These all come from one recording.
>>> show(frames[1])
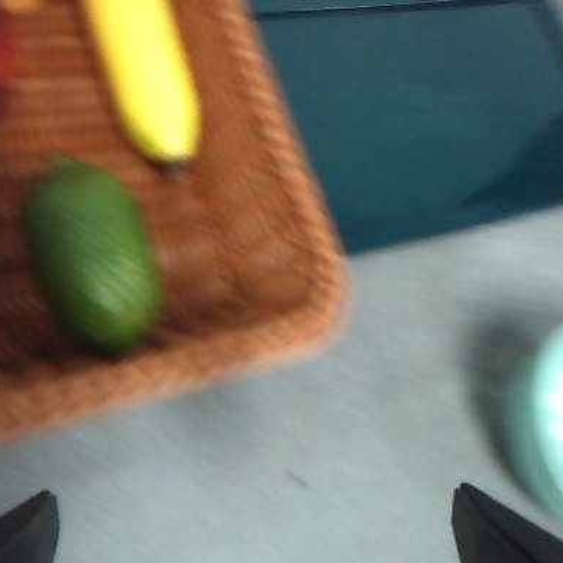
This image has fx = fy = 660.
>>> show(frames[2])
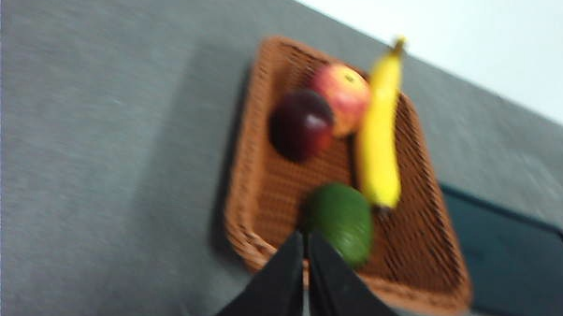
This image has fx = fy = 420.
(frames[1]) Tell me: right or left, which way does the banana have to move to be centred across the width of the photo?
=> right
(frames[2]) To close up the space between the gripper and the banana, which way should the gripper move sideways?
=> right
